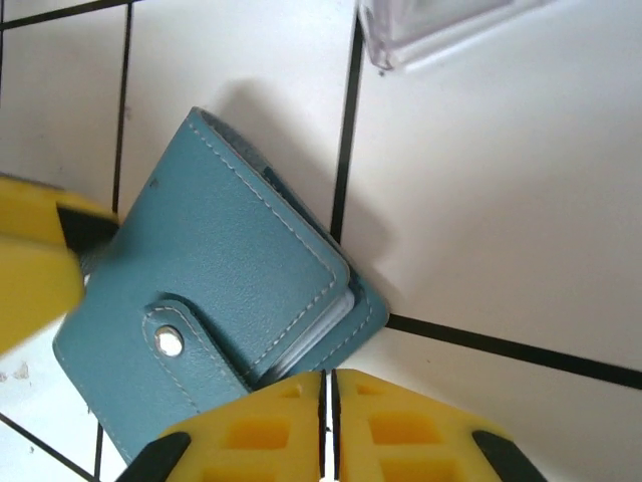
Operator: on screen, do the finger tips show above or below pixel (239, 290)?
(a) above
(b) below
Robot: b
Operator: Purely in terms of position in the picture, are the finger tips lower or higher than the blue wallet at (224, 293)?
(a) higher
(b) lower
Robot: b
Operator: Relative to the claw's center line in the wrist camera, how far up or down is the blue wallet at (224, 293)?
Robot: 1.3 centimetres up
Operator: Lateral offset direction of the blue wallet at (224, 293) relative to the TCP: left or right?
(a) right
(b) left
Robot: b
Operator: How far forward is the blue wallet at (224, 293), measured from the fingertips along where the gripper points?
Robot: 2.2 centimetres
